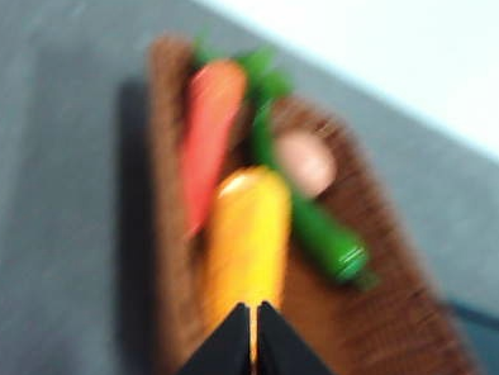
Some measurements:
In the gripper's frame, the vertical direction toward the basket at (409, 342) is down.
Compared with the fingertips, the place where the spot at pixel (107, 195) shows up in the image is higher.
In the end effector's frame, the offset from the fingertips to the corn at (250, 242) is 0.3 cm left, 6.8 cm down and 17.0 cm forward.
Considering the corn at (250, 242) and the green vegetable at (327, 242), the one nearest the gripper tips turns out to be the corn.
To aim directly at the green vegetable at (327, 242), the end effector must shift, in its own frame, down.
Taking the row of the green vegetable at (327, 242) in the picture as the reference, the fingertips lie below it.
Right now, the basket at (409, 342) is 25.8 cm from the gripper tips.
